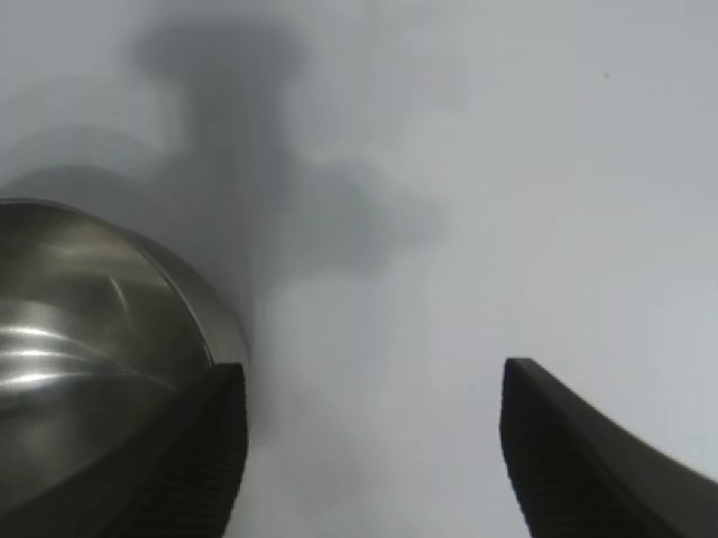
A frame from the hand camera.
depth reading for pixel x=511, y=90	29.3 centimeters
pixel x=38, y=319 range from camera	32.4 centimeters
pixel x=597, y=363 depth	28.2 centimeters
pixel x=601, y=25 distance from lens	28.4 centimeters
camera-to-pixel x=426, y=433 distance	29.8 centimeters
